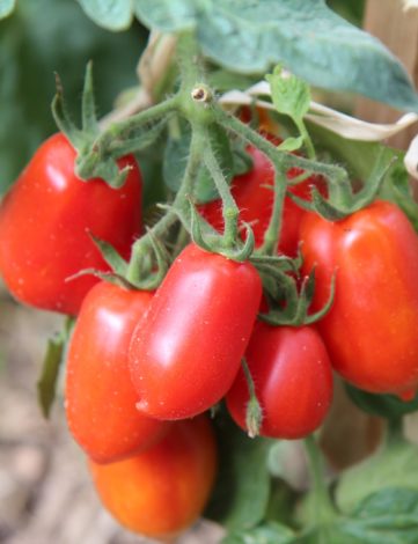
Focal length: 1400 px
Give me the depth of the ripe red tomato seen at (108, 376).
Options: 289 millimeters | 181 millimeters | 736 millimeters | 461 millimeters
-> 461 millimeters
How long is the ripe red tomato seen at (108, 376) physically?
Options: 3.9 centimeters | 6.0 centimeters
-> 6.0 centimeters
